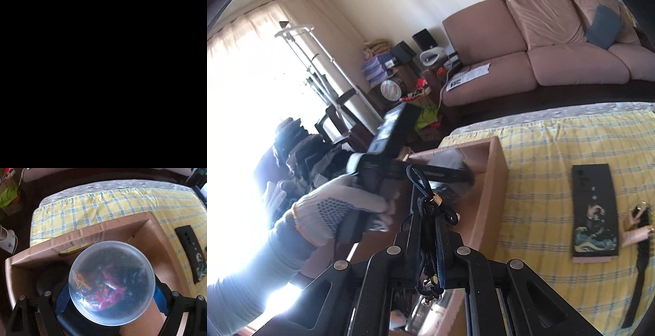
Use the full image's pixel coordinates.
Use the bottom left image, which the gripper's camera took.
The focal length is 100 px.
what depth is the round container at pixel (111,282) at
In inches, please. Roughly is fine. Depth: 4 inches.
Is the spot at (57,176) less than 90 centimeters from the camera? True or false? True
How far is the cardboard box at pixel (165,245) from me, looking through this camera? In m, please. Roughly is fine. Looks like 0.13 meters.
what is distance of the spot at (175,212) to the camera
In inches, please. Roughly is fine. I'd say 10 inches.
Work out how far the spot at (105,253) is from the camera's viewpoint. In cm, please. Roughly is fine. Approximately 10 centimeters.
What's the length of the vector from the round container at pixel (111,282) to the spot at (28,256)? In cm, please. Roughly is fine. About 13 centimeters apart.
